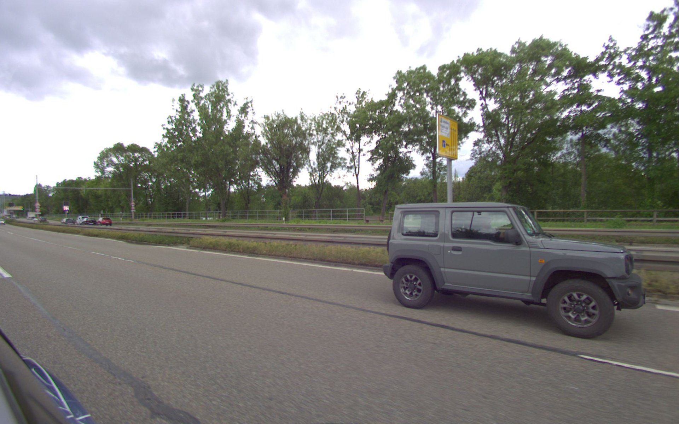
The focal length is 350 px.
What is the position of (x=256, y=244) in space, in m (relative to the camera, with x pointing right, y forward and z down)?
(-3.10, 14.06, 1.32)

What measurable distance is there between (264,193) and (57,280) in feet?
154

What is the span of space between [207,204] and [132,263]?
5301 cm

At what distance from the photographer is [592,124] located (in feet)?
74.4

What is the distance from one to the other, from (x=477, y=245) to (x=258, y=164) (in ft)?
110

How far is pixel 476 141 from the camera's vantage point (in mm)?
33520

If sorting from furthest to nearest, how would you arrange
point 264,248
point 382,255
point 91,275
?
1. point 264,248
2. point 91,275
3. point 382,255

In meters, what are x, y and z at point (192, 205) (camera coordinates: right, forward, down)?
(-31.89, 79.42, -1.24)

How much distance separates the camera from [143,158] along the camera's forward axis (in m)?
67.0

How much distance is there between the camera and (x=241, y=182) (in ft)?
167

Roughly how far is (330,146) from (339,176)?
12.8 ft

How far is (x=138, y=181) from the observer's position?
75375 millimetres

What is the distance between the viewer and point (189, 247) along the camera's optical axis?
58.9ft

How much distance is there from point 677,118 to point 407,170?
1891cm

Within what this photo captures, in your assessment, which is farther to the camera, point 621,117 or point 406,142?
point 406,142

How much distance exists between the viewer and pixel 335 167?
4523 centimetres

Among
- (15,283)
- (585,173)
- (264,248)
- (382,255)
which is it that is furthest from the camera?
(585,173)

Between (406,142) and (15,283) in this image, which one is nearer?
(15,283)

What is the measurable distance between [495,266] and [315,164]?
38.4 m

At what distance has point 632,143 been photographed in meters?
26.5

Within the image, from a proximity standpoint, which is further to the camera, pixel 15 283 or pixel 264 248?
pixel 264 248

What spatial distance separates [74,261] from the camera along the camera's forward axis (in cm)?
1276

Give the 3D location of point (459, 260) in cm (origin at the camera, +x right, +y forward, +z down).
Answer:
(185, 523, 72)
